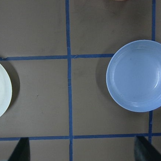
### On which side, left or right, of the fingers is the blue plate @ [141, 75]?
Confirmed: right.

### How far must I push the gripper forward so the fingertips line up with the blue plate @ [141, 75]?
34 centimeters or so.

